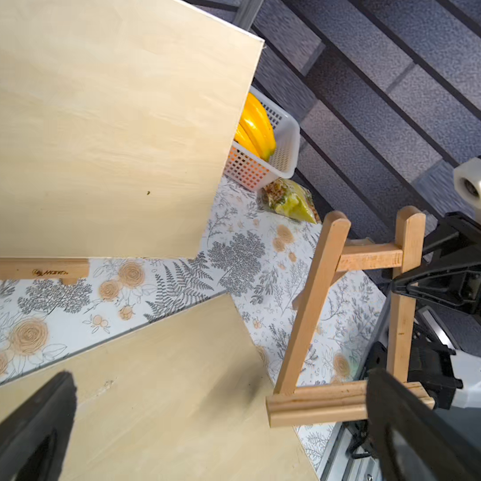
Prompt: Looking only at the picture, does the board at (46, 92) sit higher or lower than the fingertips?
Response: Higher.

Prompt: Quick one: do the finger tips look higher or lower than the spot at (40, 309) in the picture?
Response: Lower.

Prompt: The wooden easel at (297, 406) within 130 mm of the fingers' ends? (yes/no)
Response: No.

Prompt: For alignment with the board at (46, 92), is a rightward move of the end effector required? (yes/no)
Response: No.

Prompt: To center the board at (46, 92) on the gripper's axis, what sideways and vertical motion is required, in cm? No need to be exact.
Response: left: 16, up: 6

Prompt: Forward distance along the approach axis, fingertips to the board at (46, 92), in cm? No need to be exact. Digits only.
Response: 24

